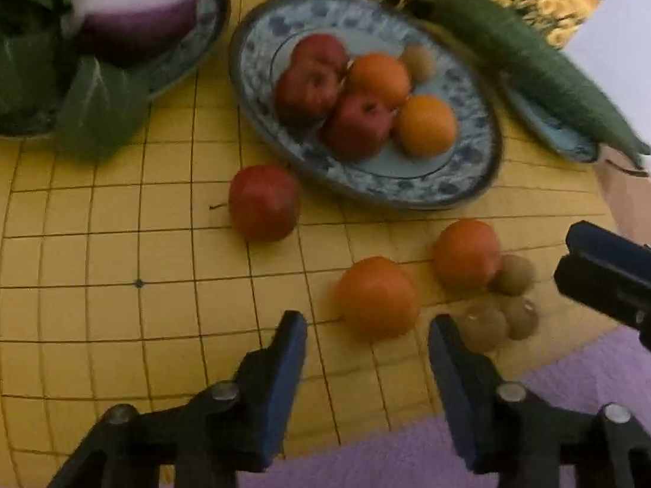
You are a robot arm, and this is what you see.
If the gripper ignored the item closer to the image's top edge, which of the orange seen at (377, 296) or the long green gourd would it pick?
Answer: The orange.
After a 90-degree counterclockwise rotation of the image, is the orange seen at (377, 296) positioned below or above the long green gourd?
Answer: Below.
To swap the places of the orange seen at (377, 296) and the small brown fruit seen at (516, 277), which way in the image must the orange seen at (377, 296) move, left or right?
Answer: Right.
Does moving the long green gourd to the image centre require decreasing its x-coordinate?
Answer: Yes.
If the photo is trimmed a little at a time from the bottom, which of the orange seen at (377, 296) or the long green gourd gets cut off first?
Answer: The orange.
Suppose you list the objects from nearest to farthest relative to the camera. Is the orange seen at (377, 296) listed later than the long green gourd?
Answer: No.
